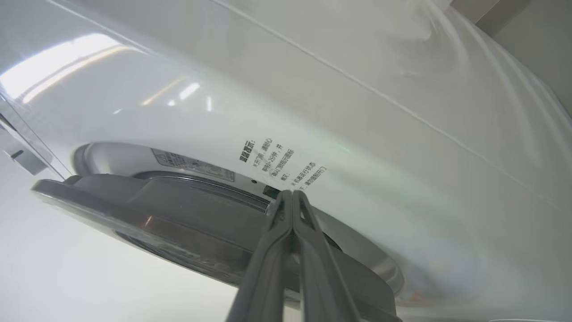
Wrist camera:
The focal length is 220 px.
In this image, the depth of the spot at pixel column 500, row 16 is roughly 21 in.
